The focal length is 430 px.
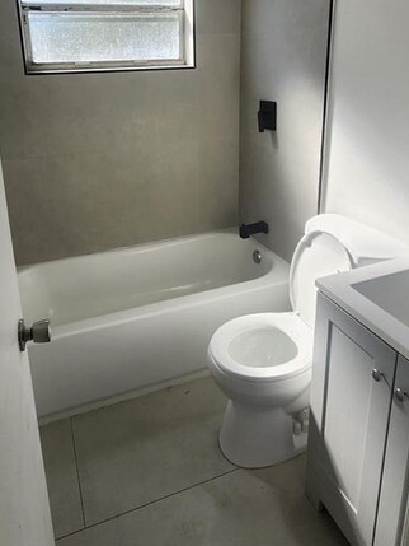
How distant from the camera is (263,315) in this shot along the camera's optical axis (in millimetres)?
1935

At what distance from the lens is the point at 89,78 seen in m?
2.11

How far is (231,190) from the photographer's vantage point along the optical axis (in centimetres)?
272

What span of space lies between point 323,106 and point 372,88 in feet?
0.91

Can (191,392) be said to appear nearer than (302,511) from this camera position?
No

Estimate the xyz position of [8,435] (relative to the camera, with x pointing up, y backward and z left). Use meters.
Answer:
(-0.27, -0.82, 0.35)

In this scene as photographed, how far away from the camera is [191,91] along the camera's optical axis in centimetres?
233

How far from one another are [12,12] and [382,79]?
5.73 feet

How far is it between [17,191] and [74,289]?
660 millimetres

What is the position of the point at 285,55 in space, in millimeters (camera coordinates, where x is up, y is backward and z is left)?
(1085, -1963, -403)

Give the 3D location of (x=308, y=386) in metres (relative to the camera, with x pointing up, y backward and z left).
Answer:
(-0.37, -1.71, -0.37)

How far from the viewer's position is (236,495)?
176cm

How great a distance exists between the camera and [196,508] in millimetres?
1723

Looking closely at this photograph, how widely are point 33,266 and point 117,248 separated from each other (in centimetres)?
49

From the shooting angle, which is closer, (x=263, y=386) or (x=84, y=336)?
(x=263, y=386)

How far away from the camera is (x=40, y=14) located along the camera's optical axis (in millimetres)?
1941

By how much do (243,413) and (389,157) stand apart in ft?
3.68

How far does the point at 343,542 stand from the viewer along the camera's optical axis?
5.38 feet

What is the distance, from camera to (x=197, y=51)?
223cm

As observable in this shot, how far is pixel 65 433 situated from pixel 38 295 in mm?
765

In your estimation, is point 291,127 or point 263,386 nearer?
point 263,386
